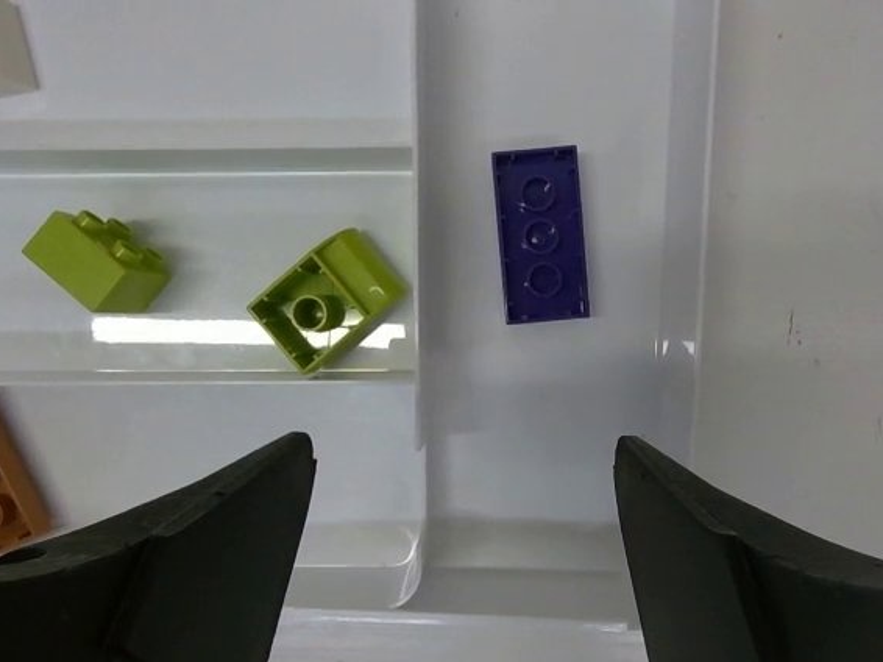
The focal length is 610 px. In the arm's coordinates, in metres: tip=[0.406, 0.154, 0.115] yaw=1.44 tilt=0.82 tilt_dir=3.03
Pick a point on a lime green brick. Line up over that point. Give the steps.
Lime green brick: pixel (91, 256)
Going straight down, the gripper lands at: (477, 406)
Gap right in the image ≈ -0.129 m
Gap up in the image ≈ 0.055 m
Image right, in the arm's axes = (cos(yaw), sin(yaw)) = (cos(1.44), sin(1.44)) = (0.130, 0.991)
Image up, in the arm's axes = (-sin(yaw), cos(yaw)) = (-0.991, 0.130)
Move = gap right × image right + gap up × image up = -0.129 × (0.130, 0.991) + 0.055 × (-0.991, 0.130) = (-0.071, -0.121) m
Target = tip + move = (0.406, 0.154) + (-0.071, -0.121) = (0.335, 0.033) m
Length of the move = √((-0.071)² + (-0.121)²) = 0.140 m
Already lined up (within 0.02 m)? 0.140 ≥ 0.02, so no
